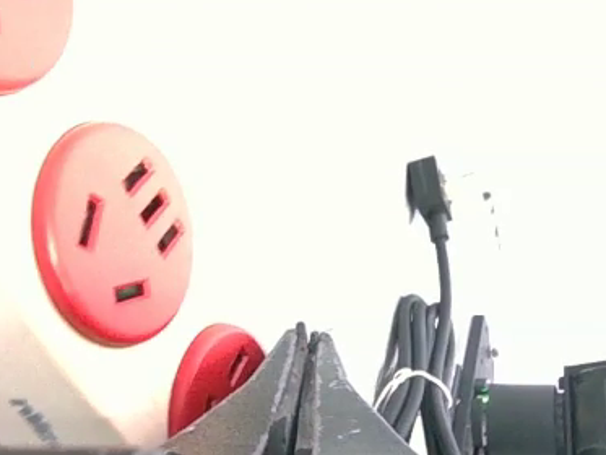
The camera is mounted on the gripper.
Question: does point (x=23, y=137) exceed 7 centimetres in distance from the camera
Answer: Yes

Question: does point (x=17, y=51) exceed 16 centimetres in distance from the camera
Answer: No

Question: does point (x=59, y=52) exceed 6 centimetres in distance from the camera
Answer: Yes

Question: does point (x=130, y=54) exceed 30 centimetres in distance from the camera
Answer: No

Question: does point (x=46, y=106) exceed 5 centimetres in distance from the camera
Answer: Yes

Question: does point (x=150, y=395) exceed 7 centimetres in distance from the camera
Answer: Yes

